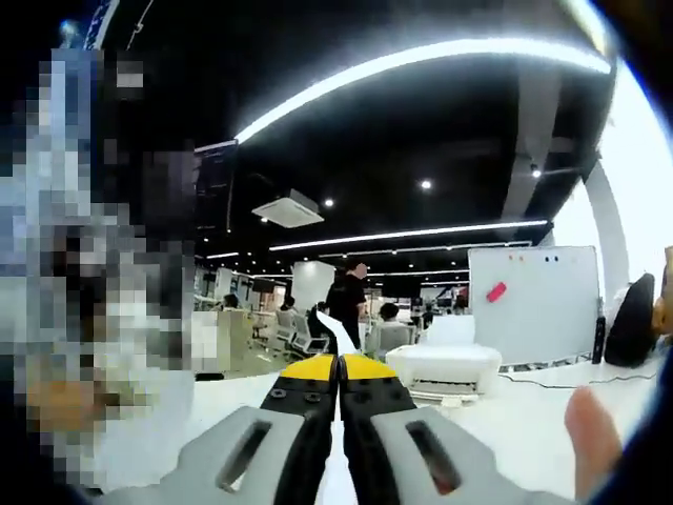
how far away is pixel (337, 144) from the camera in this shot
2.43 metres.
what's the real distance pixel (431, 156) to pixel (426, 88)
1.00 metres.
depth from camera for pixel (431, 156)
2.37 metres.
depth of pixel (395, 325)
2.26 metres.
